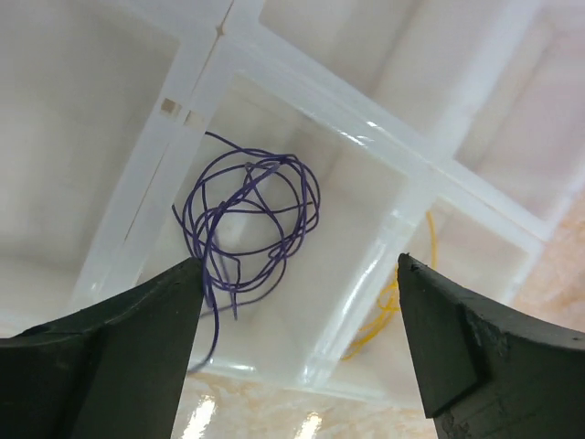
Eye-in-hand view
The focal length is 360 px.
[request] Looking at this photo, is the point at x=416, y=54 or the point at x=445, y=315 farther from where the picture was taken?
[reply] the point at x=416, y=54
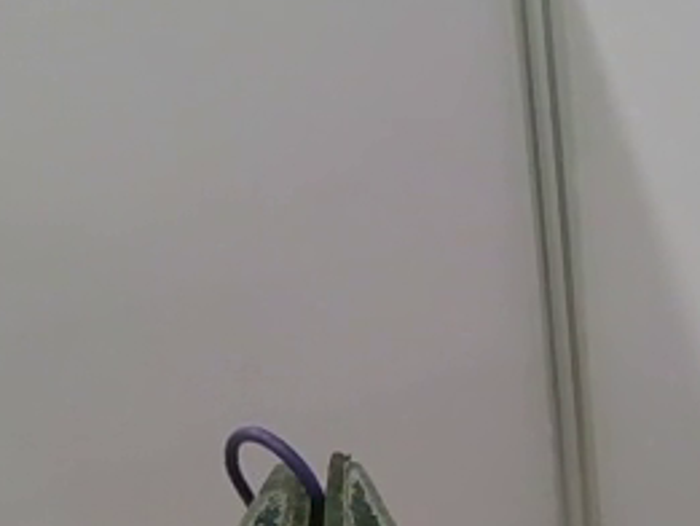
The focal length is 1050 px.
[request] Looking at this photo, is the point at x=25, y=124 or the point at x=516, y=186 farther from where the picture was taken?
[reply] the point at x=516, y=186
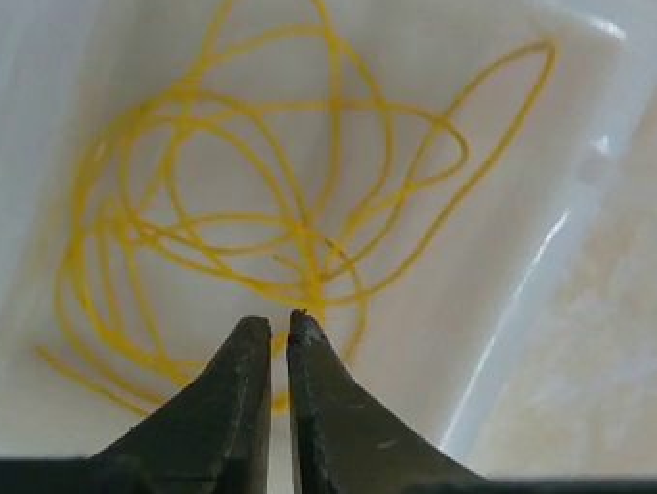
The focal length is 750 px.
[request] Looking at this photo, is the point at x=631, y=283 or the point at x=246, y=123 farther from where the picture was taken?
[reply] the point at x=631, y=283
